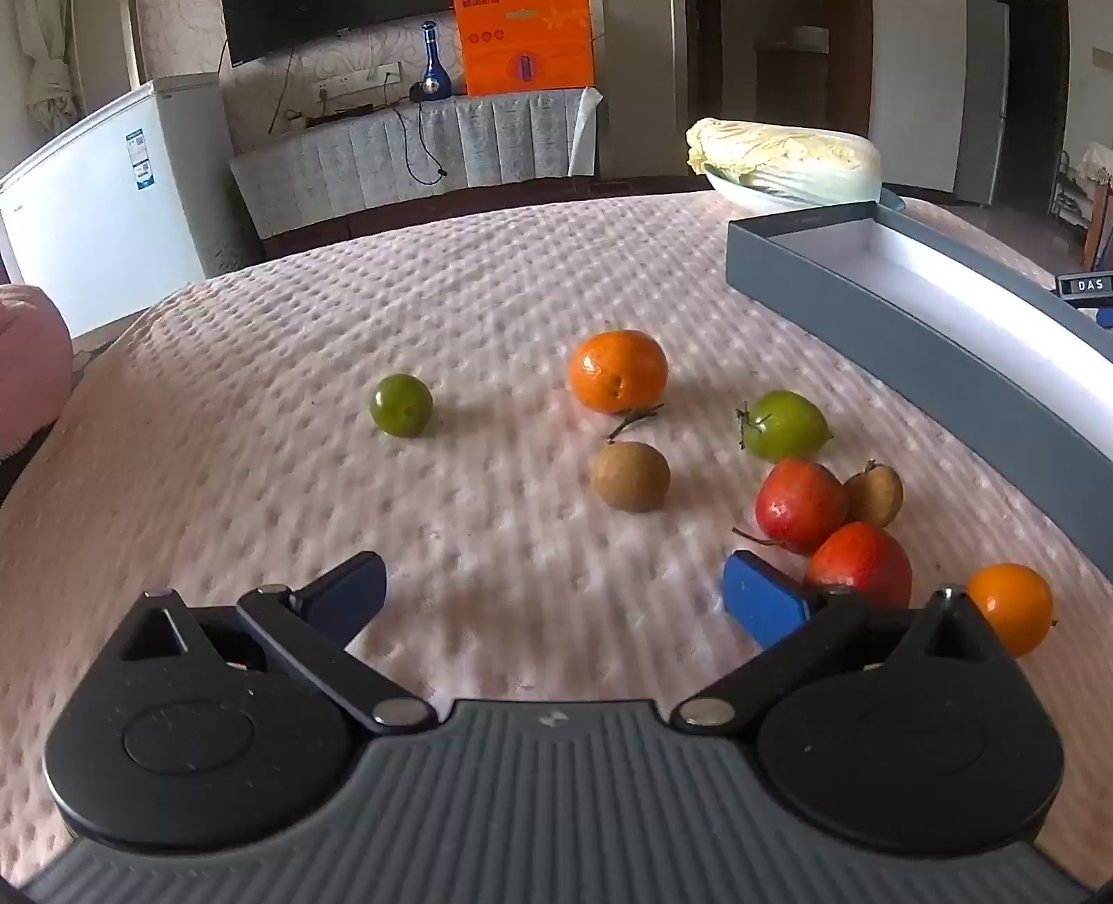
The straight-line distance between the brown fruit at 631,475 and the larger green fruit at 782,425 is 6.2 cm.
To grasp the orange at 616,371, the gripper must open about 4.0 cm.
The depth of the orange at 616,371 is 19.8 cm.
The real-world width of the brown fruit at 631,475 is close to 2.8 cm.
